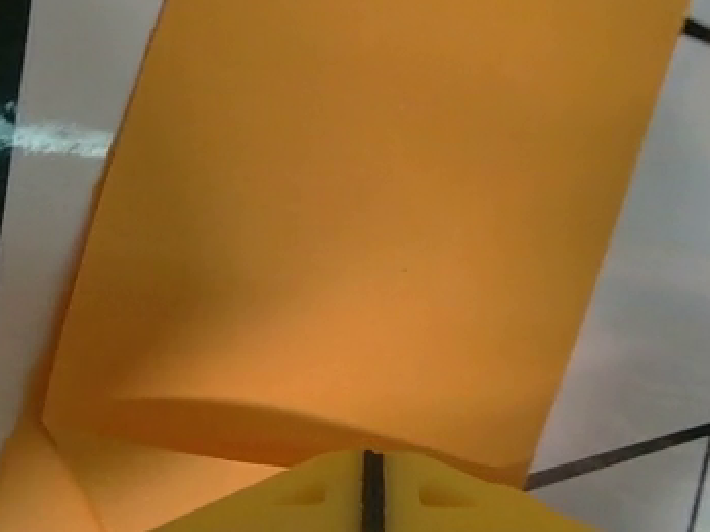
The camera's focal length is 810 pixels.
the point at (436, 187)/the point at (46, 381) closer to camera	The point at (46, 381)
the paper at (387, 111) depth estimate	121 millimetres
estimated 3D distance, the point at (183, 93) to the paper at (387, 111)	34 millimetres
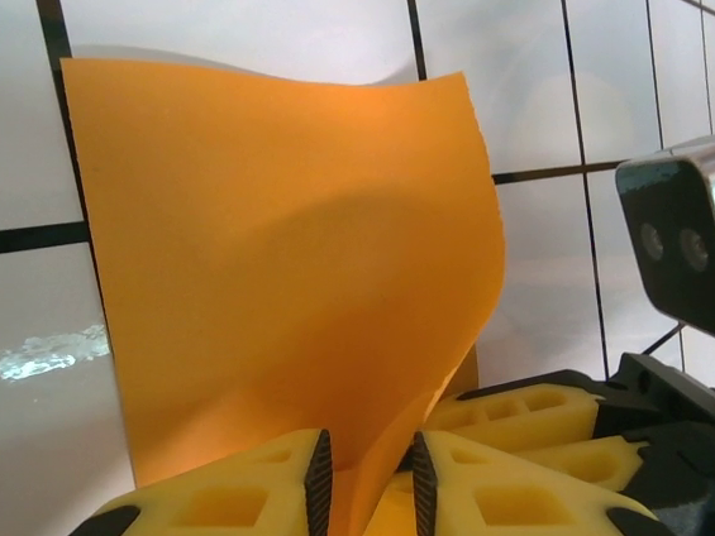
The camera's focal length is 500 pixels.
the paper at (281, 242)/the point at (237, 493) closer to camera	The point at (237, 493)
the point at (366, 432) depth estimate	135 millimetres
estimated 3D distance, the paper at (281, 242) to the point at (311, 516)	66 millimetres
